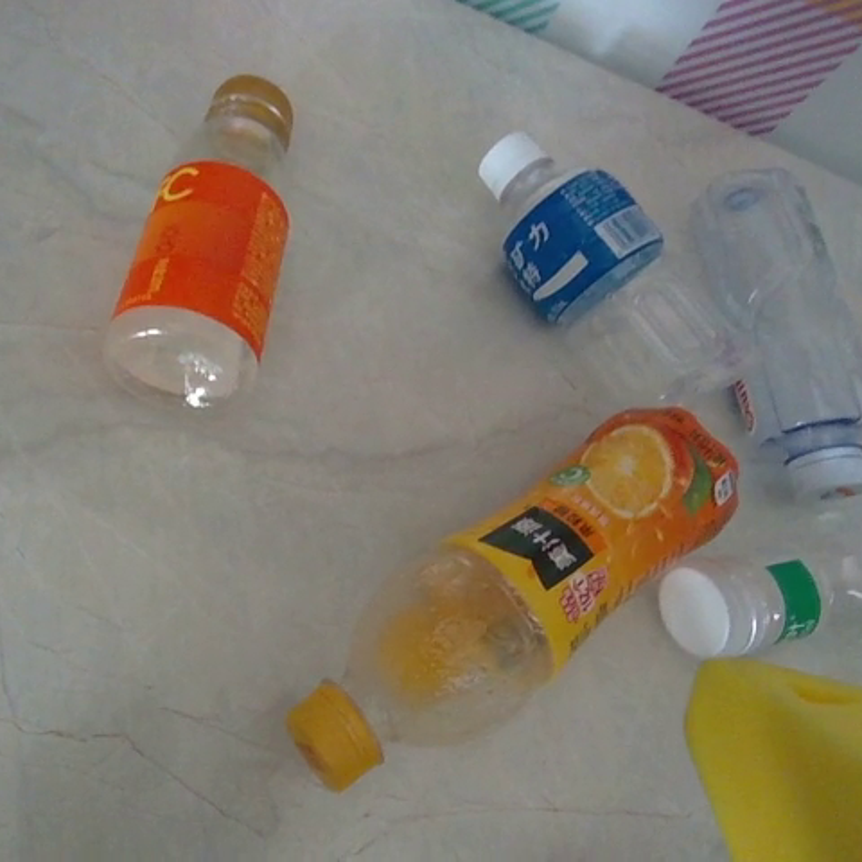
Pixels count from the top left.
1. Seen from the camera, to align the gripper with the bottle at (471, 627), should I move the bottle at (471, 627) left or right? Format: JSON
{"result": "left"}
2. Which way would a fan aimed from the bottle at (471, 627) at the gold cap at (327, 726) push the air, right or left as seen by the camera? Format: JSON
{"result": "left"}
3. If a scanner moves across this frame right to left, which of the white cap at (514, 151) or the gold cap at (327, 726) gets scanned earlier? Format: JSON
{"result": "the white cap"}
4. Imagine walking toward the camera from a point far beyond both objects along its line of sight. Which would you reach second, the gold cap at (327, 726) or the white cap at (514, 151)? Format: JSON
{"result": "the gold cap"}
5. Which way, right or left, would I slide the gripper in a photo edit to move it toward the white cap at (514, 151)? Format: JSON
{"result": "right"}
